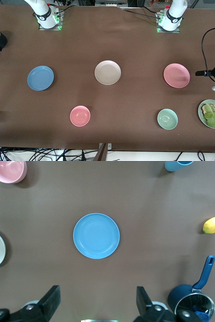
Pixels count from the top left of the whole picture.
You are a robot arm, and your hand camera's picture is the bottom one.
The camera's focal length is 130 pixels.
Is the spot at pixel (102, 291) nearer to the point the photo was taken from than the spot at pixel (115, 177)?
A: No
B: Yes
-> A
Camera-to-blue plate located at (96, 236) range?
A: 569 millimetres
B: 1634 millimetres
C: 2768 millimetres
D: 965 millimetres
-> A
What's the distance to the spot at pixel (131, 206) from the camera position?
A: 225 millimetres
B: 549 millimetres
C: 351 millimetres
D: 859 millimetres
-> B
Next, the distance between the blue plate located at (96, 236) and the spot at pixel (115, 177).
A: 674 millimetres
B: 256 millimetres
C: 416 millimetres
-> B
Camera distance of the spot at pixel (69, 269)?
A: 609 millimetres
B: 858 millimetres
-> A
